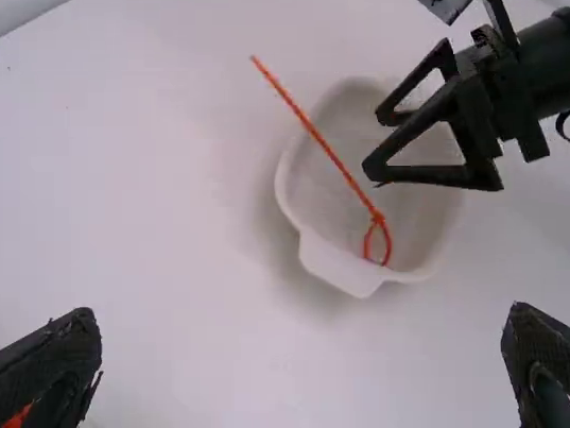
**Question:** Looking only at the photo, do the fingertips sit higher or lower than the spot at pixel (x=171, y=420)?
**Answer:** higher

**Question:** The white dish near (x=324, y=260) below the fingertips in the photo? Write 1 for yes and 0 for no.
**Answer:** 0

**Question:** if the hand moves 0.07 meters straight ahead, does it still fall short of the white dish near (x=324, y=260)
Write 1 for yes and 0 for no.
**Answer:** 1

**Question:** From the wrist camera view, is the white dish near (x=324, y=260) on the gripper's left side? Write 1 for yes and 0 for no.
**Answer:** 0

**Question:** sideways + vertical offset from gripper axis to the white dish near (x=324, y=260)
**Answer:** right 0.015 meters and down 0.098 meters

